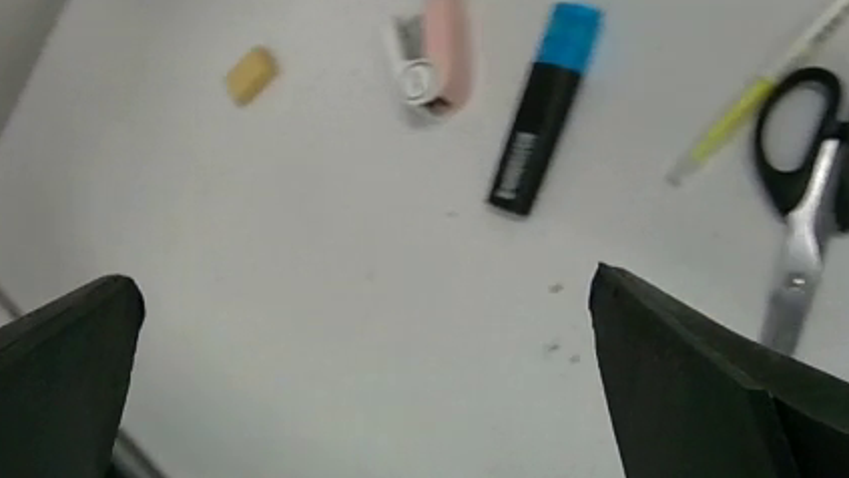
If the tan eraser and the scissors were slid sideways until both sat on one line of sight from the camera, which would block the view of the other, the scissors or the tan eraser?

The scissors

From the camera's view, which side of the gripper, left or right, is opposite the side the scissors is on?

Left

Taking leftward in the camera view as positive, is the sideways position of the scissors minus that of the gripper negative or positive?

Negative

If the tan eraser must leave the photo by the nearest side, which way does it travel, left or right?

Left

Should the operator aim the camera further right or left to push the tan eraser out of the frame sooner?

Right

